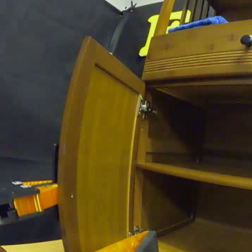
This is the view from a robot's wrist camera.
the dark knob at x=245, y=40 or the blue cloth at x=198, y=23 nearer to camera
the dark knob

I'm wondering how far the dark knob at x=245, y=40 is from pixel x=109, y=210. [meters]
0.488 meters

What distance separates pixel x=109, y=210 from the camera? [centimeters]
45.6 centimeters

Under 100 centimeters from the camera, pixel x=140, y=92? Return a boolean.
true

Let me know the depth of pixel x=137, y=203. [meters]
0.561 meters

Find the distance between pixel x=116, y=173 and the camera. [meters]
0.480 meters

